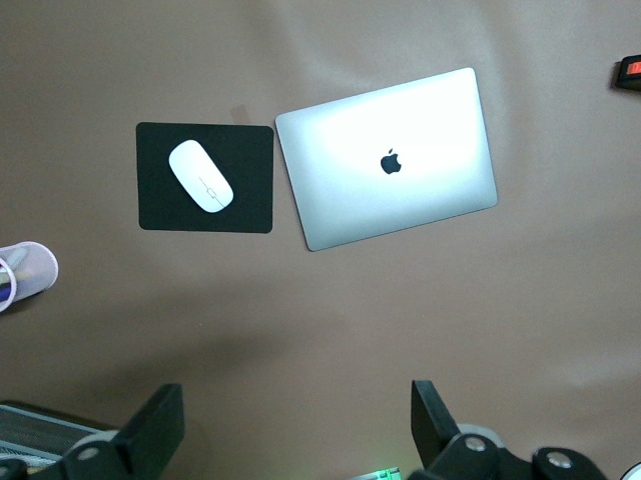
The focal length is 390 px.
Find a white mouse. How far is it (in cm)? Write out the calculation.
Location: (196, 172)
Opposite edges: (178, 146), (222, 208)
Apparent span = √((222 - 178)² + (208 - 146)²) = 76 px
Physical span ≈ 11.0 cm
Depth = focal length × physical span / apparent span = 390 × 11.0 / 76 = 56.4 cm
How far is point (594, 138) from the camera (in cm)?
59.2
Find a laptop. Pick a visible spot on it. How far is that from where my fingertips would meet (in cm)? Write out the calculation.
Where the fingertips would meet: at (299, 390), depth ≈ 16.4 cm
Laptop: at (393, 159), depth ≈ 58.7 cm
Ahead = object depth - fingertip depth = 58.7 - 16.4 = 42.3 cm
Right of the fingertips ≈ 11.5 cm
Down from the fingertips ≈ -19.1 cm
Total distance = √(ahead² + right² + down²) = √(42.3² + 11.5² + (-19.1)²) = 47.8 cm
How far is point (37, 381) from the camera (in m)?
0.64
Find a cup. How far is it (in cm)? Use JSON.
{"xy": [27, 264], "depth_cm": 56.5}
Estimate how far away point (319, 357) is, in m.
0.64
